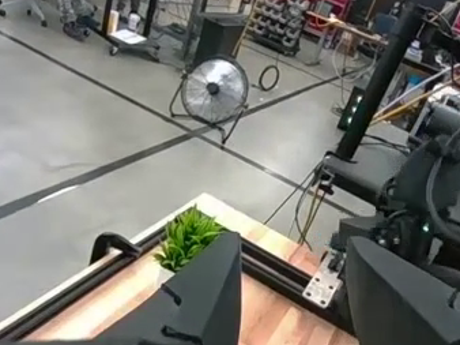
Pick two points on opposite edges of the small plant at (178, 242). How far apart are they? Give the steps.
Actual size: about 10.3 cm
Edge pixels: (158, 260), (209, 216)
Size in pixels = sqrt((209 - 158)^2 + (260 - 216)^2) = 67 px
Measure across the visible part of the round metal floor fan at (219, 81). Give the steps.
Actual size: about 53.8 cm
Edge pixels: (198, 120), (232, 59)
Size in pixels = sqrt((232 - 198)^2 + (120 - 59)^2) = 70 px
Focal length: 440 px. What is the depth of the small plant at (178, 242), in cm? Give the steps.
Depth = focal length * actual size / size in pixels = 440 * 10.3 / 67 = 67.6 cm
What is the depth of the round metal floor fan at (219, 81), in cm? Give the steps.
Depth = focal length * actual size / size in pixels = 440 * 53.8 / 70 = 338.2 cm
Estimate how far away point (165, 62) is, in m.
4.706
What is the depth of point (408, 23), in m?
0.963
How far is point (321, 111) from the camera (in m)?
4.916
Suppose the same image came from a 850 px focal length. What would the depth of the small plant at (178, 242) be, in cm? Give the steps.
Depth = focal length * actual size / size in pixels = 850 * 10.3 / 67 = 130.7 cm
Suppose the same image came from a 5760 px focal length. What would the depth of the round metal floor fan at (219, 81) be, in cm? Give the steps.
Depth = focal length * actual size / size in pixels = 5760 * 53.8 / 70 = 4427.0 cm
